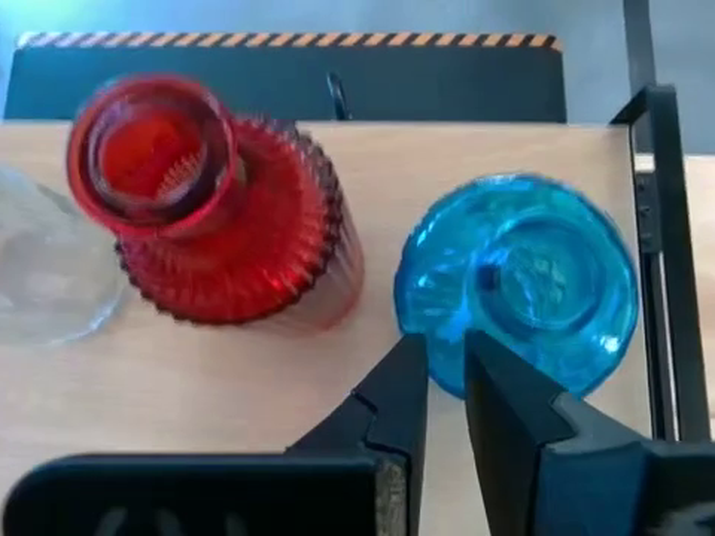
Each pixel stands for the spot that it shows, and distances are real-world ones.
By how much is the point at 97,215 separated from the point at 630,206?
0.663 ft

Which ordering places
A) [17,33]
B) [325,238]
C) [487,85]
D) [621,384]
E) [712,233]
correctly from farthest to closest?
[17,33]
[487,85]
[712,233]
[621,384]
[325,238]

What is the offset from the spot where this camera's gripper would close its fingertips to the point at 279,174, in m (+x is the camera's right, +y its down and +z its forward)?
(-0.038, -0.040, 0.007)

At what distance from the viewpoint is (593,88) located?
124.3cm

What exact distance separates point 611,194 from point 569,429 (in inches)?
6.89

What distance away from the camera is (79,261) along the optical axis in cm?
18.7

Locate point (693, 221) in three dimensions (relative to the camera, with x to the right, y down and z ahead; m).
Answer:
(0.256, -0.036, 0.344)

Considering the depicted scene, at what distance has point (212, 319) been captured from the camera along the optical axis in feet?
0.396

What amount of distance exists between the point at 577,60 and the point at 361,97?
0.608 metres

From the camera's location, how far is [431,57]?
4.030 ft

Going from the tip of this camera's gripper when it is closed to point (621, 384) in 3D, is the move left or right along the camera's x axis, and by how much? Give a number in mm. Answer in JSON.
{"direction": "right", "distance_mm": 90}

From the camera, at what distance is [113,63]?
1254mm

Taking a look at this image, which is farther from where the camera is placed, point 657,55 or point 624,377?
point 657,55

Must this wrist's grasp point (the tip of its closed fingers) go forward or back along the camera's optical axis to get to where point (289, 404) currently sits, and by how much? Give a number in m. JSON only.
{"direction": "forward", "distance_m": 0.096}

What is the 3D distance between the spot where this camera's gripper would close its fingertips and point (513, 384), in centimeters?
3.3

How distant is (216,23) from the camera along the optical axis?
134.7cm

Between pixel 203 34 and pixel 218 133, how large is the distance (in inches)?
55.68

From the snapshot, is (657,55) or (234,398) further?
(657,55)

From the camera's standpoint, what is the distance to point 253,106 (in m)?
1.211

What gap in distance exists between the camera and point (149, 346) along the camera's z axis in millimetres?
212

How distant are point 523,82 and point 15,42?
4.436ft

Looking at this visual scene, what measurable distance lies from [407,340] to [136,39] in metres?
1.448

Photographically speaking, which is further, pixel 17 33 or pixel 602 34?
pixel 17 33

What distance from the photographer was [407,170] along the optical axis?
8.45 inches

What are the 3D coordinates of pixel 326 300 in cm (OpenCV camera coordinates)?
(-0.9, 1.0, 14.8)

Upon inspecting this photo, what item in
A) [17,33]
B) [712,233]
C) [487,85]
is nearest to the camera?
[712,233]

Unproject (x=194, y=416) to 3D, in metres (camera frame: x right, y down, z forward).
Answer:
(-0.067, 0.062, 0.206)
